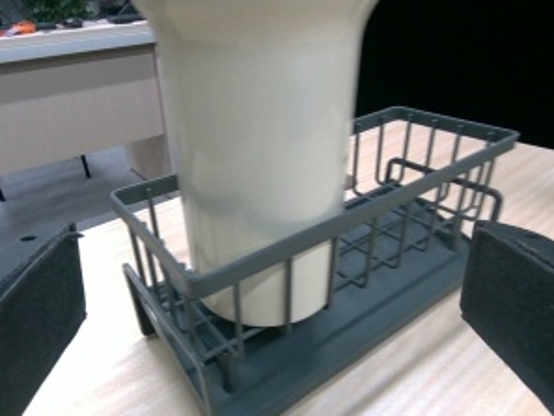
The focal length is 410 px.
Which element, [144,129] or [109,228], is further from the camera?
[144,129]

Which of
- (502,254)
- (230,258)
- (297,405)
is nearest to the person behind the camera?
(502,254)

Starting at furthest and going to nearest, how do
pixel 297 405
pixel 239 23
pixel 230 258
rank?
pixel 297 405, pixel 230 258, pixel 239 23

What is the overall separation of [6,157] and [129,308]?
1288 millimetres

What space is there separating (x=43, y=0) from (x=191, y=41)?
3772 millimetres

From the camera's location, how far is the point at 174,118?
15.8cm

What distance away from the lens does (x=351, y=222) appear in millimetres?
182

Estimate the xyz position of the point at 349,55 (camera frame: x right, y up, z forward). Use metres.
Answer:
(0.026, 0.056, 0.149)

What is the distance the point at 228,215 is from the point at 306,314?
2.69 inches

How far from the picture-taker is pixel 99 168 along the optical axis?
212.2cm

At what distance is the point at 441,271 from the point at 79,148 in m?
1.419

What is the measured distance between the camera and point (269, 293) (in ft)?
0.597

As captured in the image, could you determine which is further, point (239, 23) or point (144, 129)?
point (144, 129)

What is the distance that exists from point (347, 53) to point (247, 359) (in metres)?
0.154

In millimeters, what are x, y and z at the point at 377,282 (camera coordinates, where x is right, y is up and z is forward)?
(63, -48, 265)

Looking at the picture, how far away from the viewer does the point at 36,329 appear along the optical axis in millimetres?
70

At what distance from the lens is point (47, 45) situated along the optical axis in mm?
1180

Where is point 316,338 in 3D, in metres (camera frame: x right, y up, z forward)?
(0.021, -0.072, 0.227)

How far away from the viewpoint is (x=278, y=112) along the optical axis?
144 millimetres

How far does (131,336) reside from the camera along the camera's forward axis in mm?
252

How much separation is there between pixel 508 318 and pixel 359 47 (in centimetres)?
11.1

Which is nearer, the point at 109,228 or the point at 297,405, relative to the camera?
the point at 297,405

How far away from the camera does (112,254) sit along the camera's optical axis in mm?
335
